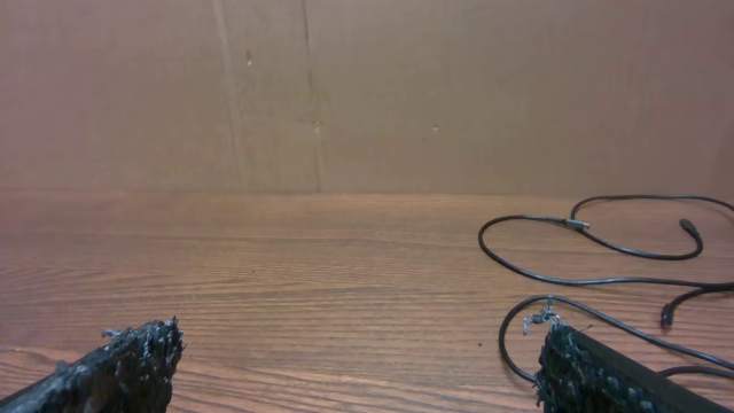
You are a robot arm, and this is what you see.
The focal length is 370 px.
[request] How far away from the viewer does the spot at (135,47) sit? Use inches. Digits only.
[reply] 23.6
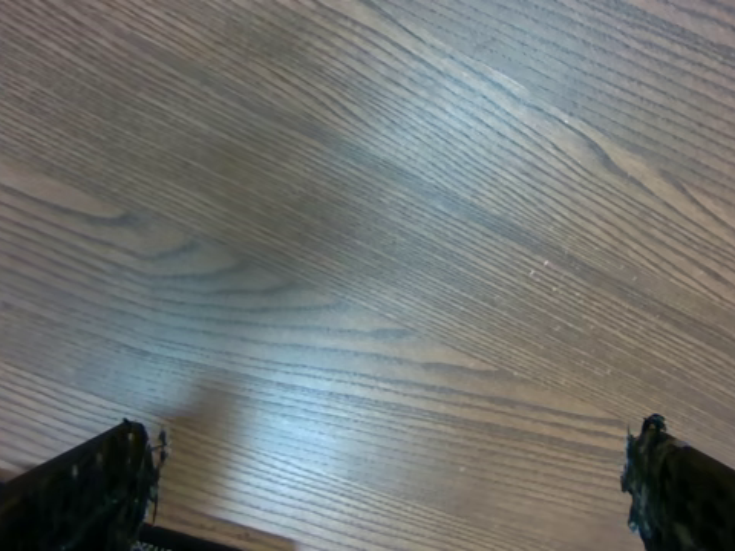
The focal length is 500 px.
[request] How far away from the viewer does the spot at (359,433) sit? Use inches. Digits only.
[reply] 13.6
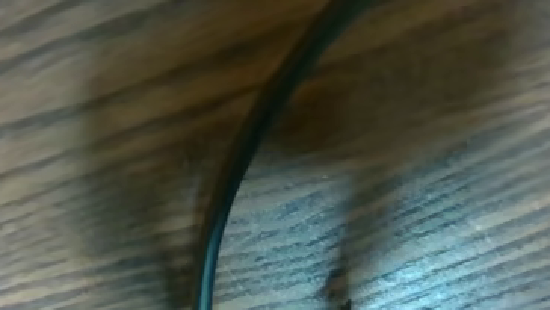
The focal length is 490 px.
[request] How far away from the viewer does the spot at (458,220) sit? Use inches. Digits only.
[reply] 3.5
